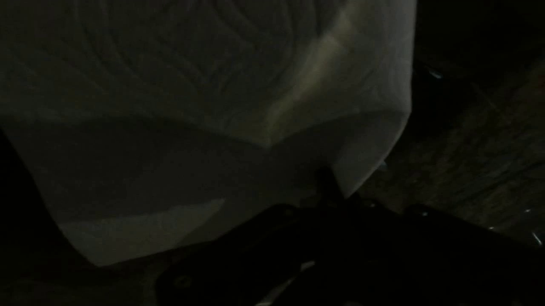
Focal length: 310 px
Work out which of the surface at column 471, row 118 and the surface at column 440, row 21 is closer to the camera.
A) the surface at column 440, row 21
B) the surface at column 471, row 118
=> A
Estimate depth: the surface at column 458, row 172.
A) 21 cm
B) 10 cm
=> A
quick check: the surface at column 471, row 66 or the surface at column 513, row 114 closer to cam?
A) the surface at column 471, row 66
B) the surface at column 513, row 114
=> A
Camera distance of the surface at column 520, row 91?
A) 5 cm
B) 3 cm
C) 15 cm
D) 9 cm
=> C
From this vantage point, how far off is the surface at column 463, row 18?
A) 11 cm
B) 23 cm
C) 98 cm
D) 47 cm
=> A
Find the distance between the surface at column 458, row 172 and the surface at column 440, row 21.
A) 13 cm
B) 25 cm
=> A
